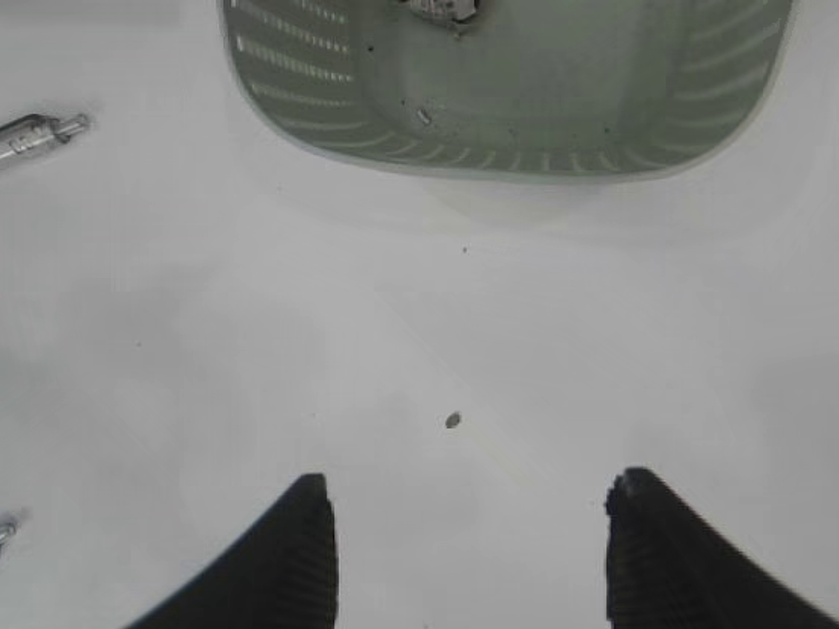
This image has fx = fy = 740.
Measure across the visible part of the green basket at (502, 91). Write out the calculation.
Physical span ≈ 13.8 cm
Edges: (243, 88), (765, 88)
Apparent span = 765 − 243 = 522 px
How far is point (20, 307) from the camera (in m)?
0.321
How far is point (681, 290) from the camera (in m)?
0.292
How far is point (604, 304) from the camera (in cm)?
29.6
